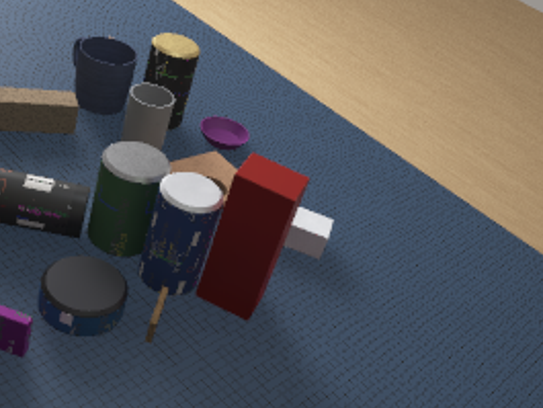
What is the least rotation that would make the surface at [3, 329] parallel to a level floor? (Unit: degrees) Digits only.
89
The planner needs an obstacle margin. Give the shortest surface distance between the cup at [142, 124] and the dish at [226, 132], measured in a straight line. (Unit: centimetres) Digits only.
7.5
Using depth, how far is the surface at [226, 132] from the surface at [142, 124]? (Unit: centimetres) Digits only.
18.8
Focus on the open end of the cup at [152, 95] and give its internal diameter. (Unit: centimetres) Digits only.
5.3
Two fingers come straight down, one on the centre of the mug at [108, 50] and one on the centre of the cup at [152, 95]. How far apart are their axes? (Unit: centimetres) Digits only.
12.8
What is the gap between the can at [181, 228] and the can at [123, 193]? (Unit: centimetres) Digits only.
0.7
